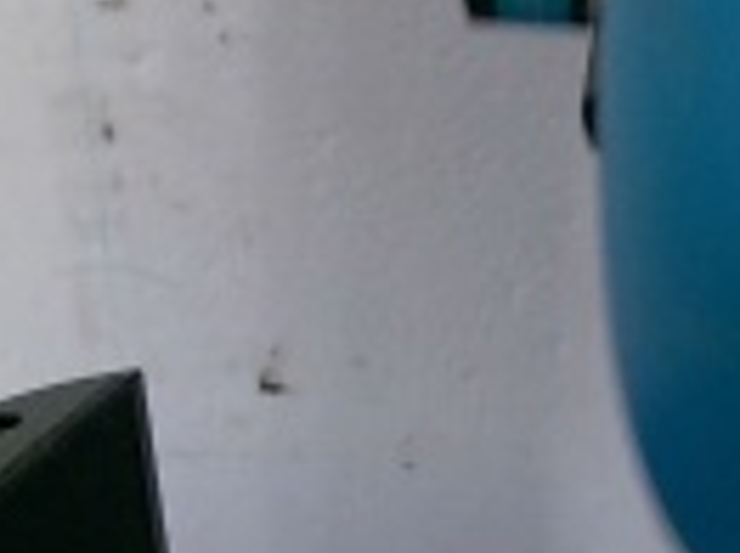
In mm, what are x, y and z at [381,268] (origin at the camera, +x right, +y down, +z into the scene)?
(4, -2, 326)

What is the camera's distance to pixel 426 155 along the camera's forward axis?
1.042 feet

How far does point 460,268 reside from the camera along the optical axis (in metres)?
0.32

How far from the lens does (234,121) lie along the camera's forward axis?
0.33m

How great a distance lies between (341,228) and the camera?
32.6 cm

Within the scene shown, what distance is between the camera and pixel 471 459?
331 millimetres

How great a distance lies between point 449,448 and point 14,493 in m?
0.25

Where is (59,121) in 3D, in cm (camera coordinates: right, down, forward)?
(-7.5, -3.8, 33.6)

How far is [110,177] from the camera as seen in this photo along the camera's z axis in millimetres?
336

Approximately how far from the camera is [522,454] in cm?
32.8

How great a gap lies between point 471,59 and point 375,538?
0.433 feet

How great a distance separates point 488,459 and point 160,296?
95 millimetres

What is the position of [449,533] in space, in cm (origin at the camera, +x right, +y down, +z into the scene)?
(2.2, 7.1, 33.7)

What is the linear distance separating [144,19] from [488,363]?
120mm

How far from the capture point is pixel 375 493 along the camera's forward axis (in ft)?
1.11

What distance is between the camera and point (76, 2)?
329mm
